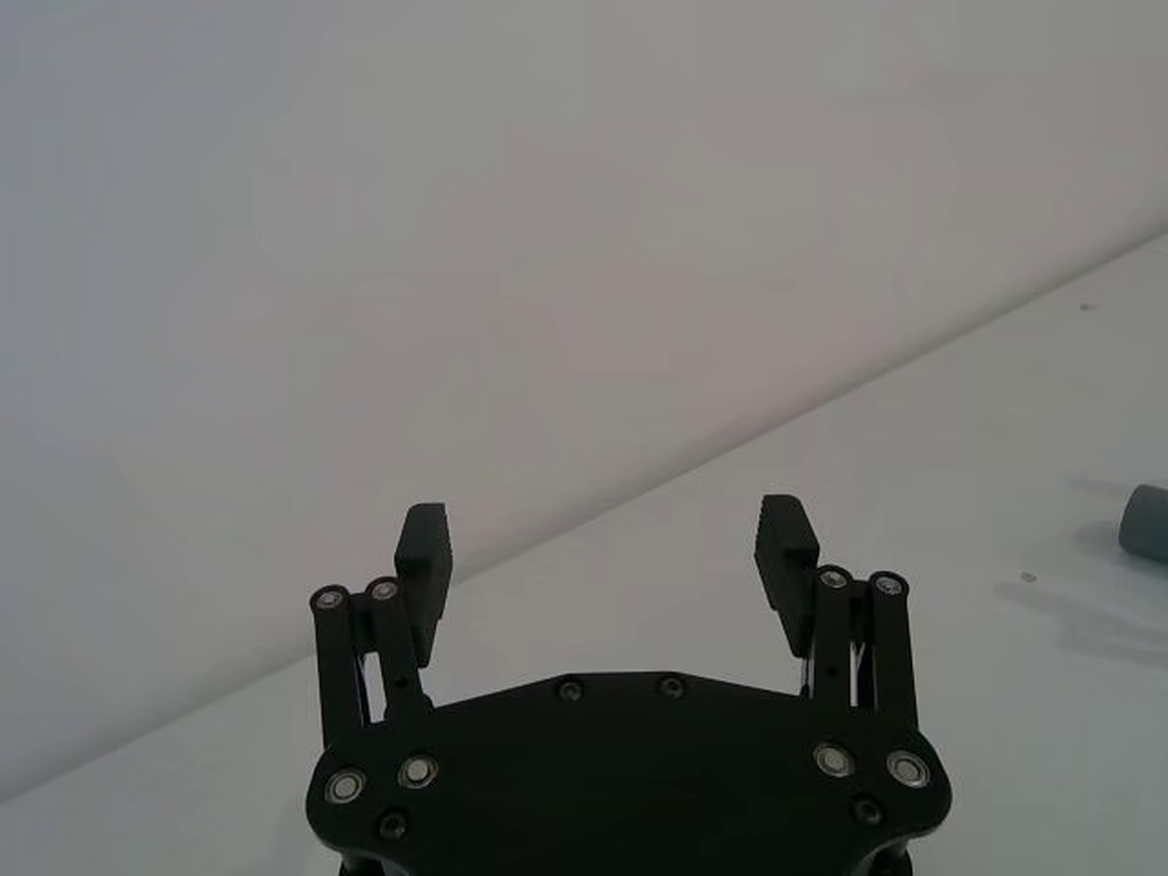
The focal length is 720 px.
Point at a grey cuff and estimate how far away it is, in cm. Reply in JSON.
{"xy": [1148, 521], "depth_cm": 29.9}
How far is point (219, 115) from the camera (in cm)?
25.8
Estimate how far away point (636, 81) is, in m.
0.337
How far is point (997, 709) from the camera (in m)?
0.251
